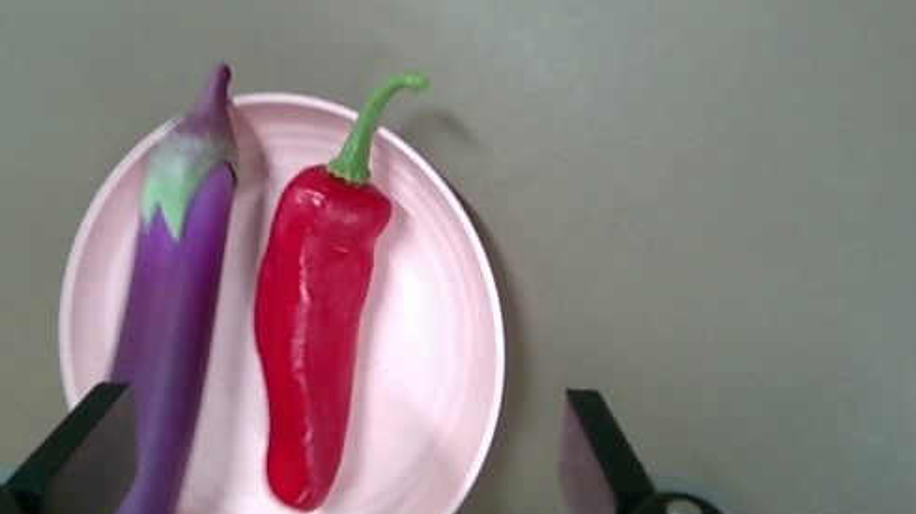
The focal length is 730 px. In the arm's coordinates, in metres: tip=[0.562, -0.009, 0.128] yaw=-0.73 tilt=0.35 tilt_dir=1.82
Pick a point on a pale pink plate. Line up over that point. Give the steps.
Pale pink plate: at (436, 337)
Going straight down, the gripper lands at: (461, 346)
Gap right in the picture ≈ -0.010 m
Gap up in the picture ≈ 0.003 m
Picture right, in the arm's axes = (cos(yaw), sin(yaw)) = (cos(-0.73), sin(-0.73)) = (0.745, -0.667)
Picture up, in the arm's axes = (-sin(yaw), cos(yaw)) = (0.667, 0.745)
Move = gap right * picture right + gap up * picture up = -0.010 * (0.745, -0.667) + 0.003 * (0.667, 0.745) = (-0.005, 0.009) m
Target = tip + move = (0.562, -0.009) + (-0.005, 0.009) = (0.557, 0.000) m
Length of the move = sqrt((-0.005)^2 + 0.009^2) = 0.010 m
Lined up before moving (within 0.02 m)? 0.010 < 0.02, so yes
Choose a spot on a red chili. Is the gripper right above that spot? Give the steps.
Red chili: at (314, 337)
Going straight down, the gripper lands at: (461, 346)
Gap right in the picture ≈ -0.050 m
Gap up in the picture ≈ 0.006 m
Picture right, in the arm's axes = (cos(yaw), sin(yaw)) = (cos(-0.73), sin(-0.73)) = (0.745, -0.667)
Picture up, in the arm's axes = (-sin(yaw), cos(yaw)) = (0.667, 0.745)
Move = gap right * picture right + gap up * picture up = -0.050 * (0.745, -0.667) + 0.006 * (0.667, 0.745) = (-0.033, 0.038) m
Target = tip + move = (0.562, -0.009) + (-0.033, 0.038) = (0.529, 0.029) m
Length of the move = sqrt((-0.033)^2 + 0.038^2) = 0.050 m
Lined up (within 0.02 m)? 0.050 >= 0.02, so no
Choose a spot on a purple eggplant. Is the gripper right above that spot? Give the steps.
Purple eggplant: at (174, 299)
Going straight down, the gripper lands at: (461, 346)
Gap right in the picture ≈ -0.102 m
Gap up in the picture ≈ 0.020 m
Picture right, in the arm's axes = (cos(yaw), sin(yaw)) = (cos(-0.73), sin(-0.73)) = (0.745, -0.667)
Picture up, in the arm's axes = (-sin(yaw), cos(yaw)) = (0.667, 0.745)
Move = gap right * picture right + gap up * picture up = -0.102 * (0.745, -0.667) + 0.020 * (0.667, 0.745) = (-0.063, 0.083) m
Target = tip + move = (0.562, -0.009) + (-0.063, 0.083) = (0.499, 0.074) m
Length of the move = sqrt((-0.063)^2 + 0.083^2) = 0.104 m
Lined up (within 0.02 m)? 0.104 >= 0.02, so no
